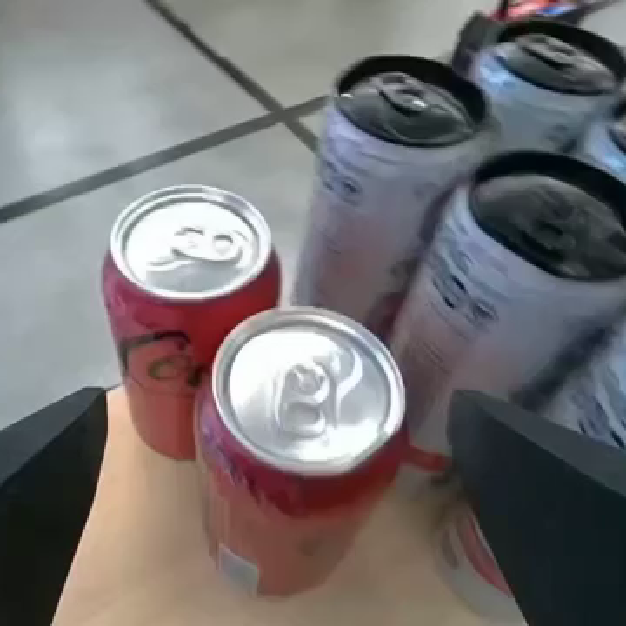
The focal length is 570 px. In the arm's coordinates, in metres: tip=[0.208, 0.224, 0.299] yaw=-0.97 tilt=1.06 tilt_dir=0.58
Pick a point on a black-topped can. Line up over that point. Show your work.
Black-topped can: at (552, 72)
Spot straight below the gripper: (265, 526)
Offset right in the picture ≈ 0.111 m
Offset up in the picture ≈ 0.152 m
Picture right, in the arm's axes = (cos(yaw), sin(yaw)) = (cos(-0.97), sin(-0.97)) = (0.565, -0.825)
Picture up, in the arm's axes = (-sin(yaw), cos(yaw)) = (0.825, 0.565)
Move = offset right · picture right + offset up · picture up = 0.111 · (0.565, -0.825) + 0.152 · (0.825, 0.565) = (0.188, -0.006) m
Target = tip + move = (0.208, 0.224) + (0.188, -0.006) = (0.396, 0.218) m
Length of the move = √(0.188² + (-0.006)²) = 0.188 m
Already lined up (within 0.02 m)? 0.188 ≥ 0.02, so no
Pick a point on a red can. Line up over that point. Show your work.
Red can: at (192, 263)
Spot straight below the gripper: (265, 526)
Offset right in the picture ≈ -0.023 m
Offset up in the picture ≈ 0.079 m
Picture right, in the arm's axes = (cos(yaw), sin(yaw)) = (cos(-0.97), sin(-0.97)) = (0.565, -0.825)
Picture up, in the arm's axes = (-sin(yaw), cos(yaw)) = (0.825, 0.565)
Move = offset right · picture right + offset up · picture up = -0.023 · (0.565, -0.825) + 0.079 · (0.825, 0.565) = (0.052, 0.064) m
Target = tip + move = (0.208, 0.224) + (0.052, 0.064) = (0.260, 0.288) m
Length of the move = √(0.052² + 0.064²) = 0.082 m
Already lined up (within 0.02 m)? 0.082 ≥ 0.02, so no
